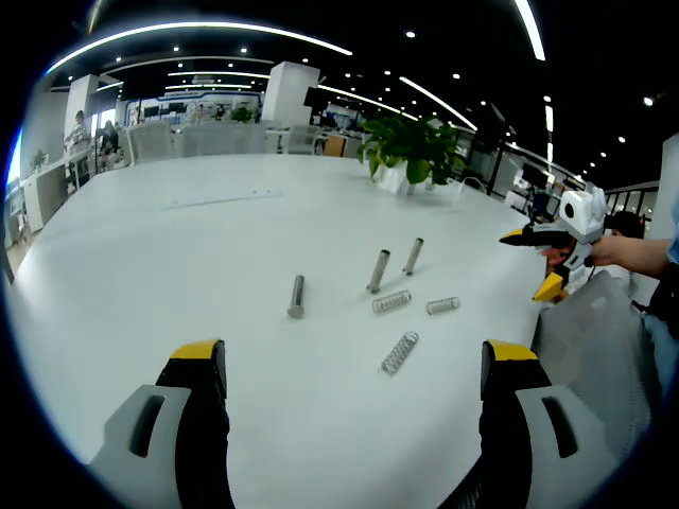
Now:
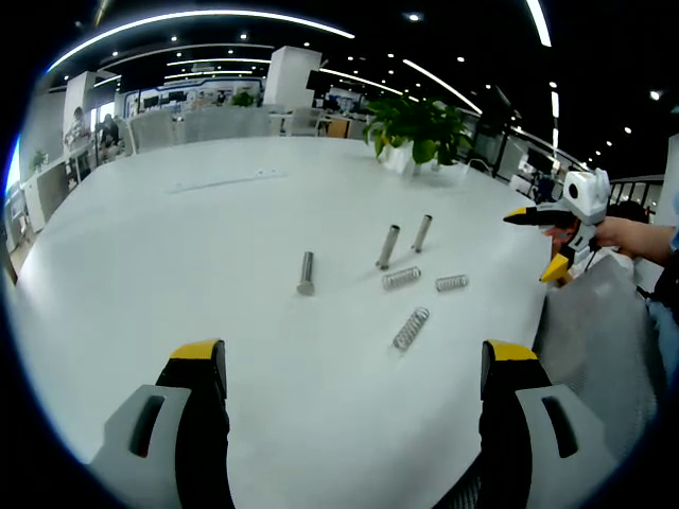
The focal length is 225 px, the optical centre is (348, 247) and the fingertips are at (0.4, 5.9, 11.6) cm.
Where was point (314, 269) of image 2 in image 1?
[304, 293]
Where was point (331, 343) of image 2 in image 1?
[321, 365]
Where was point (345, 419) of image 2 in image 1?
[334, 437]
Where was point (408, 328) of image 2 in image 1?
[397, 352]
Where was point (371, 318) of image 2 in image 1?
[361, 342]
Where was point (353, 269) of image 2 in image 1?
[344, 293]
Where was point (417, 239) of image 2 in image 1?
[408, 262]
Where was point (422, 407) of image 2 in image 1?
[412, 427]
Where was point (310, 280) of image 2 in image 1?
[300, 304]
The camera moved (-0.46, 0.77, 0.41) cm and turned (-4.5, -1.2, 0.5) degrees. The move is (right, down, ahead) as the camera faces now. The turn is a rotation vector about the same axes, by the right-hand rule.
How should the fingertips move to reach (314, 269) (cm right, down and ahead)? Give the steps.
In image 1: (304, 293)
Lens distortion: small
With the camera's turn undone = (304, 293) rotated by (4.5, 1.2, -0.5) degrees = (310, 275)
Disparity in y = 275 - 269 = 6 px, too small to triangulate
Estimated depth ≈ 25.6 cm
Right of the camera = (x - centre x) * depth / focal length = (314 - 348) * 25.6 / 225 = -3.9 cm
Down from the camera = (y - centre y) * depth / focal length = (269 - 247) * 25.6 / 225 = 2.5 cm
From the fingertips = (right, down, depth) - fingertips = (-3.9, 2.5, 25.6) - (0.4, 5.9, 11.6) = (-4.3, -3.4, 14.0) cm
Between the fingers? no
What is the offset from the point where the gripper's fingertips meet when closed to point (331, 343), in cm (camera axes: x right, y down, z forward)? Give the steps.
In image 1: (321, 365)
Lens distortion: small
With the camera's turn undone = (321, 365) rotated by (4.5, 1.2, -0.5) degrees = (328, 343)
Disparity in x = 328 - 331 = -3 px, too small to triangulate
Estimated depth ≈ 18.1 cm
Right of the camera ≈ -1.5 cm
Down from the camera ≈ 8.3 cm
From the fingertips = (right, down, depth) - fingertips = (-1.5, 8.3, 18.1) - (0.4, 5.9, 11.6) = (-1.9, 2.4, 6.5) cm
Between the fingers? no
